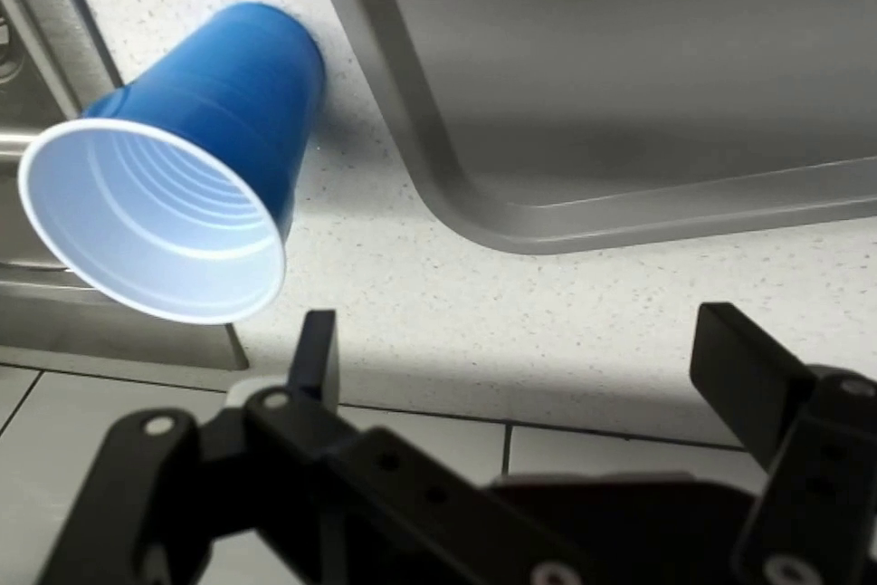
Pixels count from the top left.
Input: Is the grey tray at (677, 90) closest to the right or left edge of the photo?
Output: right
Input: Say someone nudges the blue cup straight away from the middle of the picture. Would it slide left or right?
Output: left
